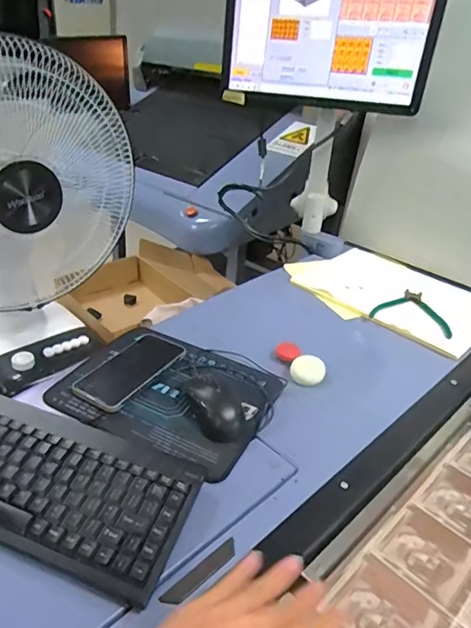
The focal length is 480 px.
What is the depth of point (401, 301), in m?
0.83
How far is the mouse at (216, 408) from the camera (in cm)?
59.0
